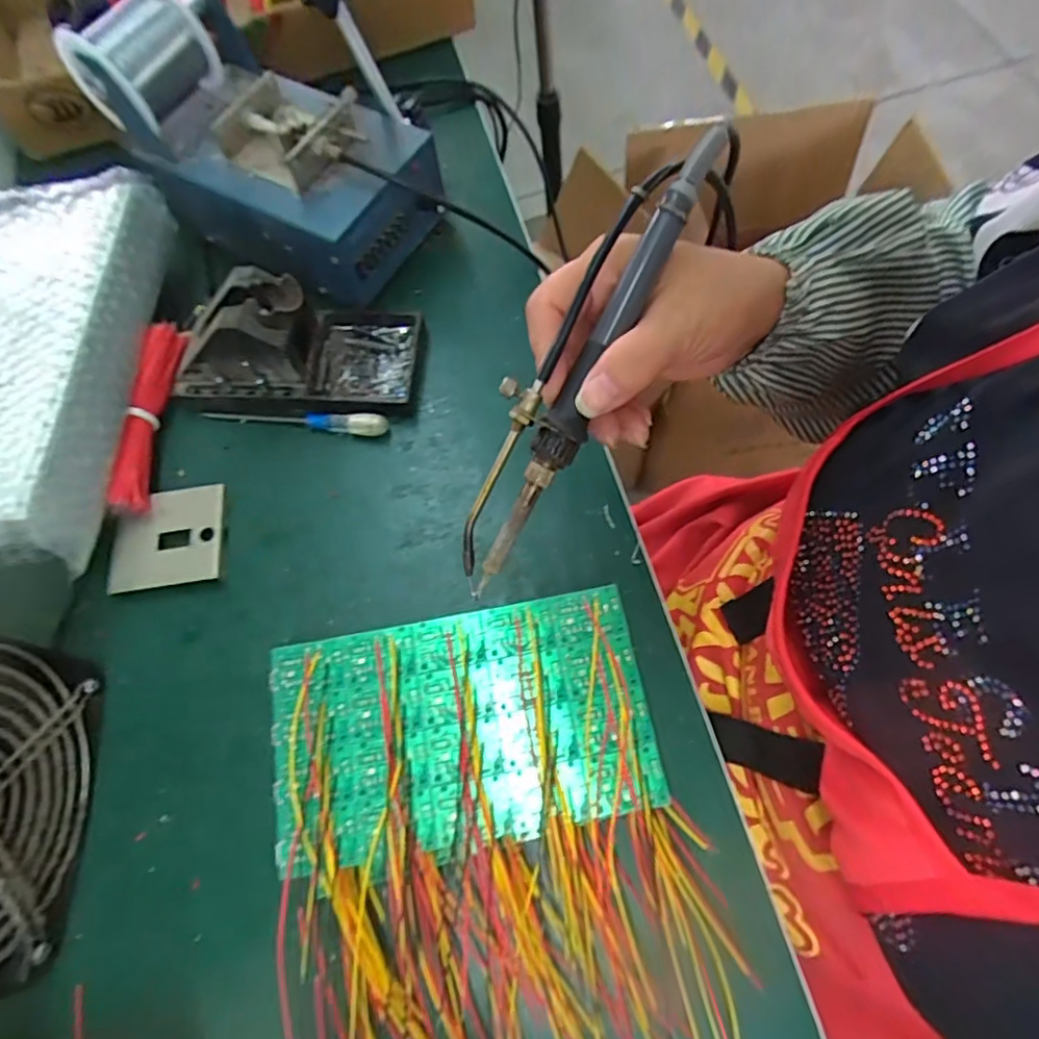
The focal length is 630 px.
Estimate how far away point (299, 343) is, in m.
0.368
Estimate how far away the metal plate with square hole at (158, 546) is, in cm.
38.2
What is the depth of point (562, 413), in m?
0.241
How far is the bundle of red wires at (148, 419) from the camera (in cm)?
40.2
